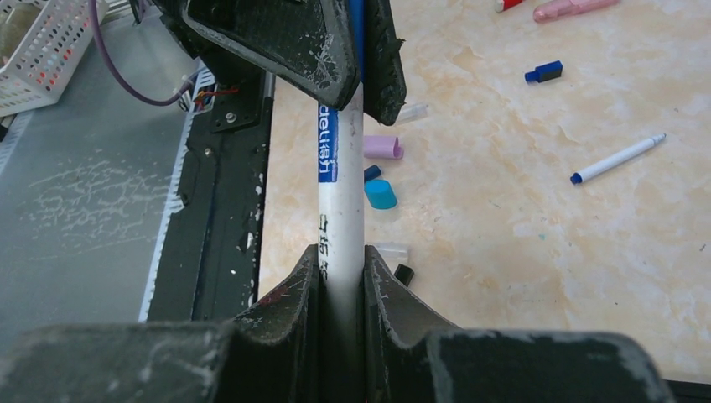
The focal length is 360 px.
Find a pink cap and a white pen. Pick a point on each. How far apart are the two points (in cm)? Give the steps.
Pink cap: at (381, 146), depth ≈ 36.5 cm
White pen: at (583, 175), depth ≈ 30.1 cm
Difference across the image ≈ 16.9 cm
Depth difference = 36.5 - 30.1 = 6.4 cm
Distance = sqrt(difference across the image^2 + depth difference^2) = sqrt(16.9^2 + 6.4^2) = 18.1 cm
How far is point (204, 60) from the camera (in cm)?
45.8
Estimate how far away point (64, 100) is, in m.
0.627
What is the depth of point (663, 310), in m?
0.249
